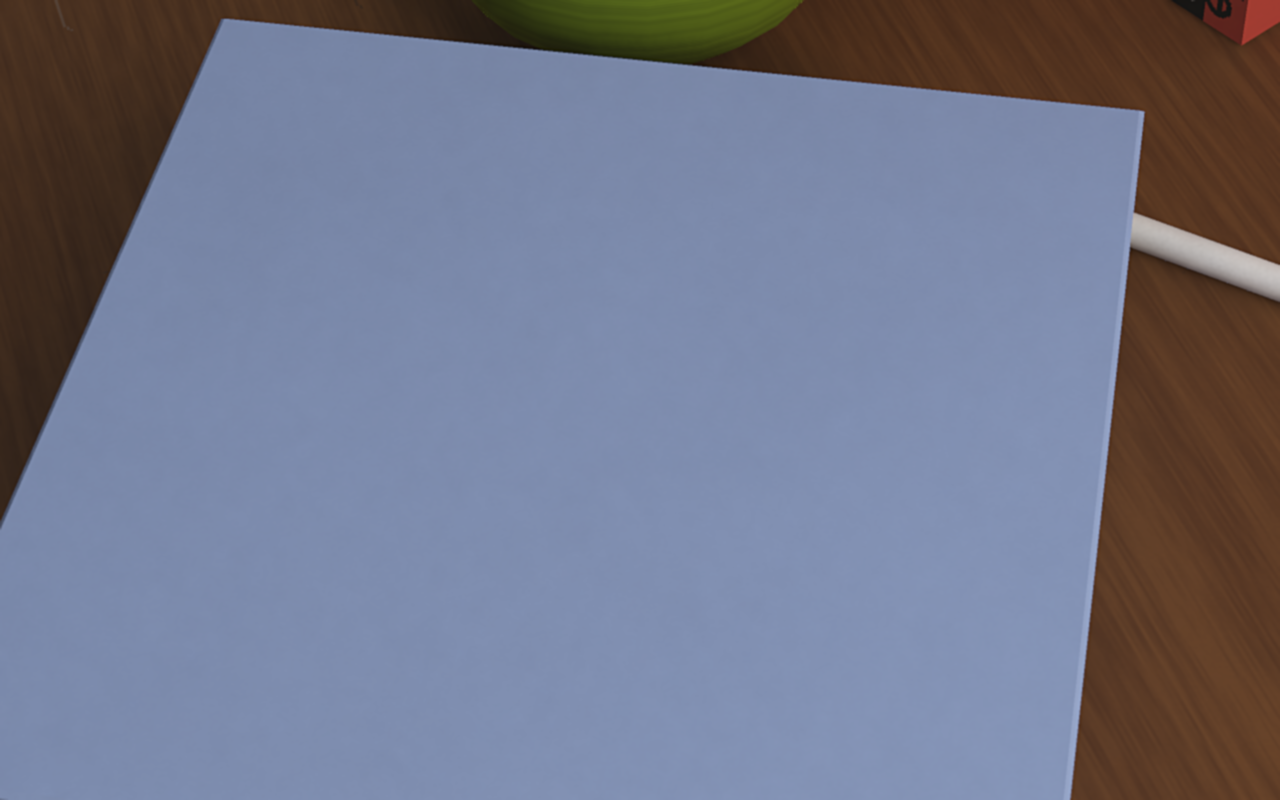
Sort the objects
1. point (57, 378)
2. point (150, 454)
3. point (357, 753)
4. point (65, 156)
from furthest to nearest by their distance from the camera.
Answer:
point (65, 156), point (57, 378), point (150, 454), point (357, 753)

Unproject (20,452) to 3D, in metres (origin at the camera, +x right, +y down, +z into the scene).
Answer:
(-0.098, 0.008, 0.481)

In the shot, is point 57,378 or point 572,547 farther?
point 57,378

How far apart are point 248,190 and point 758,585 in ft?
0.35

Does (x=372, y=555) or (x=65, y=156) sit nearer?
(x=372, y=555)

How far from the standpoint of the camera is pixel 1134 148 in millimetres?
457

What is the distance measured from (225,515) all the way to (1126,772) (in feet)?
0.43

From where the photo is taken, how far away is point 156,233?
0.45 meters

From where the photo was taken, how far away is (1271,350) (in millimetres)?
490

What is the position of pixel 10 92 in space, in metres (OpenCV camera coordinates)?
(-0.112, -0.055, 0.542)

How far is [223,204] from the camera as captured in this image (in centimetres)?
45.4

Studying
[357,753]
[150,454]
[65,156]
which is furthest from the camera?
[65,156]

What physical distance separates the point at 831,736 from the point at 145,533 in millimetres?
97

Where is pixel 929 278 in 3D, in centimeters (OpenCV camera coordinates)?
(4.2, -1.7, 43.9)

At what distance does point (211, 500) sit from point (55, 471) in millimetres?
23

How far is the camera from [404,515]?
1.344 feet

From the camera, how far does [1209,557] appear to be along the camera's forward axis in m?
0.46

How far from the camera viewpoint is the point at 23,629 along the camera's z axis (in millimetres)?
397

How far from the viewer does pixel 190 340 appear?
0.43 m

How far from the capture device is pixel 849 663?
390mm

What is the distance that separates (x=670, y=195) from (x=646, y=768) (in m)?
0.11

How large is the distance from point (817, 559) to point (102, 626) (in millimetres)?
94
